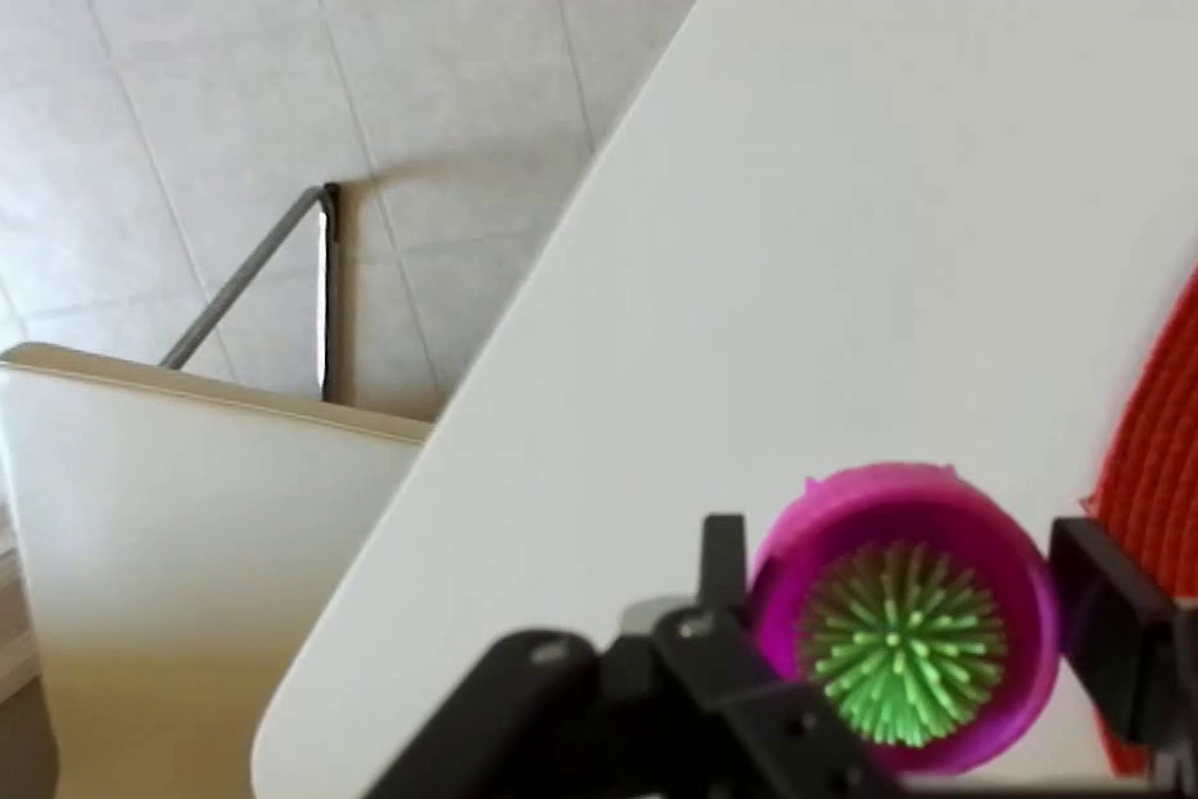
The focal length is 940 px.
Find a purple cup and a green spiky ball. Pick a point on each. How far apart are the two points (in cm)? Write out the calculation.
Purple cup: at (891, 502), depth ≈ 16.5 cm
Green spiky ball: at (903, 644), depth ≈ 16.8 cm
Offset across the image ≈ 2.5 cm
Depth offset = 16.8 - 16.5 = 0.3 cm
Distance = sqrt(offset across the image^2 + depth offset^2) = sqrt(2.5^2 + 0.3^2) = 2.5 cm
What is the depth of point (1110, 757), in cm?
27.5
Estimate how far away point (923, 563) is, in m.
0.168
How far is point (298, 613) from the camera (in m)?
0.597
